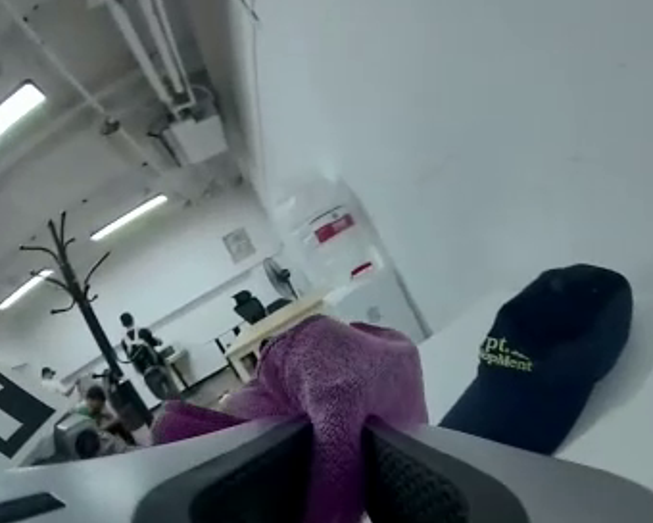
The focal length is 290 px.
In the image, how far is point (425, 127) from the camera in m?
0.616

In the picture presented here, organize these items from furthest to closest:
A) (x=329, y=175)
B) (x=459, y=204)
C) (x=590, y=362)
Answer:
(x=329, y=175)
(x=459, y=204)
(x=590, y=362)

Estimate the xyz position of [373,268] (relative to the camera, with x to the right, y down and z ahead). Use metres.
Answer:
(0.196, 0.028, 1.198)

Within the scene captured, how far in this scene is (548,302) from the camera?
264 millimetres

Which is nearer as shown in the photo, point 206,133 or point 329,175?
point 329,175

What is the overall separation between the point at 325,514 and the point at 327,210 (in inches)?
44.75

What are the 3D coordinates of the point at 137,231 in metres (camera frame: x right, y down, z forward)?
(-3.346, -0.541, 4.690)

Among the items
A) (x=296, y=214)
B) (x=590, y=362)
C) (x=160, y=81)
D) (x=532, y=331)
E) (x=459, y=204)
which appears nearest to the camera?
(x=590, y=362)

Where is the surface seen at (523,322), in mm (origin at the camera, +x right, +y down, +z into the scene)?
(208, 63, 264)

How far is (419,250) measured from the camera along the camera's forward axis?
925mm

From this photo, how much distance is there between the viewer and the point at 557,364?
8.43 inches

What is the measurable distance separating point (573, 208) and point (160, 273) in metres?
5.523

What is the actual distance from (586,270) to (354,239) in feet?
3.104

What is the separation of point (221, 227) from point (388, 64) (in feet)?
16.067

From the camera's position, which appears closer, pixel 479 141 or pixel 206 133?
pixel 479 141

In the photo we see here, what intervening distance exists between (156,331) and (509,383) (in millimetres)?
5667

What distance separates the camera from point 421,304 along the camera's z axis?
1.095m

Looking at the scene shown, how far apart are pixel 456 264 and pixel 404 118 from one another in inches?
16.35

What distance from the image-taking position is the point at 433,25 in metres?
0.434

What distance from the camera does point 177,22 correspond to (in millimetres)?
2057

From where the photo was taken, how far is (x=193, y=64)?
2.564 meters

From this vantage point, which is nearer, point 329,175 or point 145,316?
point 329,175

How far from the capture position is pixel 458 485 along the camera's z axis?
0.053 m
